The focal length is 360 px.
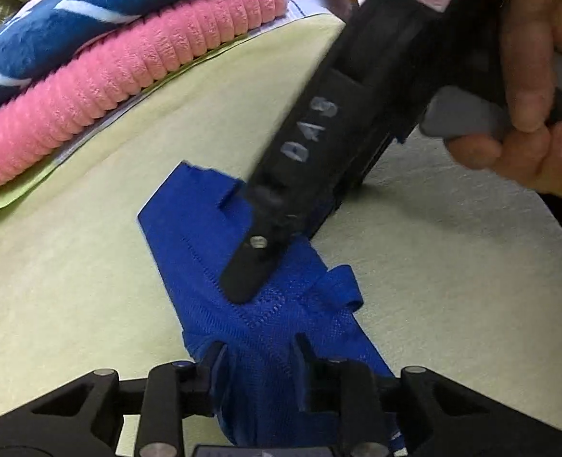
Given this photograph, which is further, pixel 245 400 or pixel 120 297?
pixel 120 297

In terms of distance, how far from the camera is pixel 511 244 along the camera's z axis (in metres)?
0.17

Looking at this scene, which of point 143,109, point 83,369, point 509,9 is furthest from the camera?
point 143,109

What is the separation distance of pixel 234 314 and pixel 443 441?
0.12 meters

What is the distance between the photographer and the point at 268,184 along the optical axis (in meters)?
0.11

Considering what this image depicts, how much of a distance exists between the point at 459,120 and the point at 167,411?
0.442ft

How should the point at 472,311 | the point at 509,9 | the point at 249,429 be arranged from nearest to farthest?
the point at 509,9
the point at 249,429
the point at 472,311

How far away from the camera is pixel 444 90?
0.381 feet

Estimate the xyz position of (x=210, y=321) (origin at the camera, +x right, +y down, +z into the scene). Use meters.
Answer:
(-0.034, 0.045, 0.168)

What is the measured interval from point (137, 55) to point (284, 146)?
1.063 feet

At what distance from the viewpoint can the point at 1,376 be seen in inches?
10.02

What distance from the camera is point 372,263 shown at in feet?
0.63

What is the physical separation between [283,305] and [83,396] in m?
0.10

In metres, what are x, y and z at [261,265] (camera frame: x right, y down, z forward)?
(-0.008, 0.015, 0.147)

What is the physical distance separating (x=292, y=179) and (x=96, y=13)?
1.152 feet

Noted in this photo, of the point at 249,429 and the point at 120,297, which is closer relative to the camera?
the point at 249,429

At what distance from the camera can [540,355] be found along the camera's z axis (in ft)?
0.46

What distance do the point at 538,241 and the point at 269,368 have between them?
0.17 m

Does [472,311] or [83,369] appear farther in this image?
[83,369]

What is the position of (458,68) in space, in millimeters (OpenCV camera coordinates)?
(63, -58, 107)

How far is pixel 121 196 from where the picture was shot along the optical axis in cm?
30.1

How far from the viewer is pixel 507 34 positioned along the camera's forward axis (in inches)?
3.48

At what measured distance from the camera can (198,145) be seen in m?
0.30
